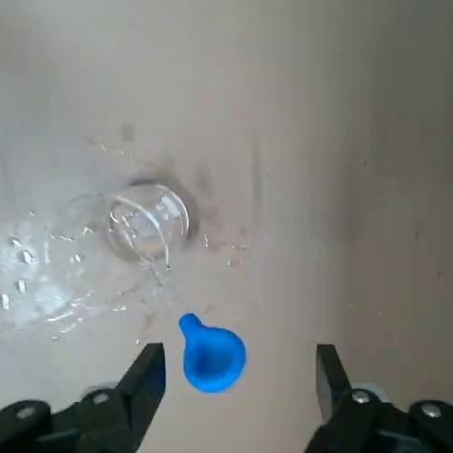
Report fingertip-to-blue bulb at [214, 351] range. Measure in cm.

about 6.3 cm

